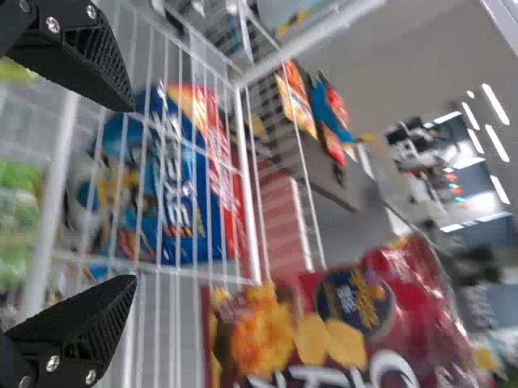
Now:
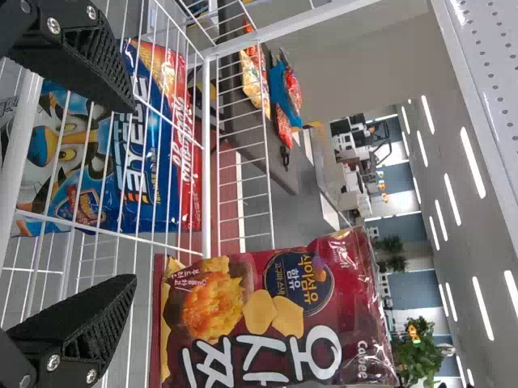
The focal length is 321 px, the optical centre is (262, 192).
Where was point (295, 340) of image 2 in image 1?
[358, 371]
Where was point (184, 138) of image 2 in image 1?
[221, 167]
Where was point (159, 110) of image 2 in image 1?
[192, 142]
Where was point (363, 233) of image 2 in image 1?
[423, 239]
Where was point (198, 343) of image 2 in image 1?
[250, 378]
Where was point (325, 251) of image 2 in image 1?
[380, 265]
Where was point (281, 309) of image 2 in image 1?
[336, 335]
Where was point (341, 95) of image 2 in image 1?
[390, 102]
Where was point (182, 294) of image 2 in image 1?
[229, 326]
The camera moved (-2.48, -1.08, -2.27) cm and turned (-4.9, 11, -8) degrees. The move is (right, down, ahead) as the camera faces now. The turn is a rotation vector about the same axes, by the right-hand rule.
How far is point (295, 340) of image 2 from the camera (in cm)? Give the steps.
In image 1: (358, 371)
Lens distortion: small
With the camera's turn undone = (358, 371) rotated by (4.9, -11, 8) degrees = (269, 338)
Disparity in x = 269 − 295 = -26 px
Pixels from centre = 269 − 262 = 7 px
Depth = (focal length × move right − pixels from centre × move ahead) ÷ disparity = (321 × (-2.48) − 7 × (-2.27)) ÷ (-26) = (-796.08 − (-15.89)) ÷ (-26) = -780.19 ÷ (-26) = 30.0 cm
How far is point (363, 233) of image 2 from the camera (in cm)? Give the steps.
In image 1: (423, 239)
Lens distortion: small
With the camera's turn undone = (423, 239) rotated by (4.9, -11, 8) degrees = (345, 225)
Disparity in x = 345 − 363 = -18 px
Pixels from centre = 345 − 262 = 83 px
Depth = (focal length × move right − pixels from centre × move ahead) ÷ disparity = (321 × (-2.48) − 83 × (-2.27)) ÷ (-18) = (-796.08 − (-188.41)) ÷ (-18) = -607.67 ÷ (-18) = 33.8 cm
